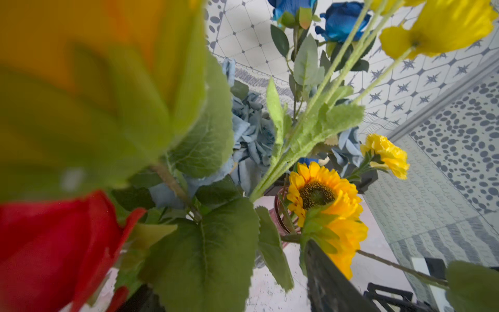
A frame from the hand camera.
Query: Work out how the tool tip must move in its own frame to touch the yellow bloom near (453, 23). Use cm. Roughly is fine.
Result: Right 14 cm, then up 11 cm, then forward 8 cm.
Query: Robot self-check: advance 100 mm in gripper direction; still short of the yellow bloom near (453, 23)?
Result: No.
